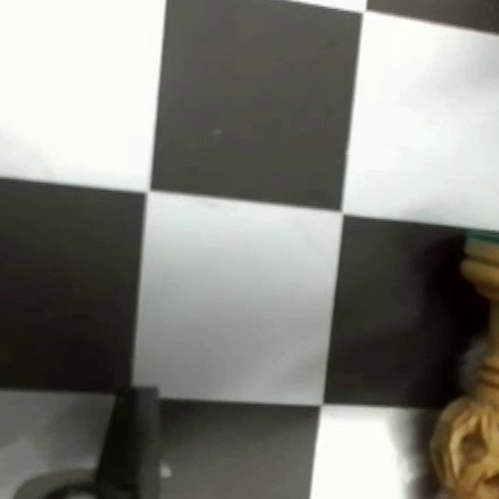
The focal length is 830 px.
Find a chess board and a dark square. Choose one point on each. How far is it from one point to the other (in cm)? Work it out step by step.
Chess board: pixel (5, 166), depth ≈ 15.1 cm
Dark square: pixel (258, 73), depth ≈ 16.0 cm
Difference across the image ≈ 5.0 cm
Depth difference = 16.0 - 15.1 = 0.9 cm
Total distance = sqrt(difference across the image^2 + depth difference^2) = sqrt(5.0^2 + 0.9^2) = 5.1 cm
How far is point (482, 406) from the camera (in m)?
0.164
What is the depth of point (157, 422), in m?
0.141
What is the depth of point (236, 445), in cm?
16.9
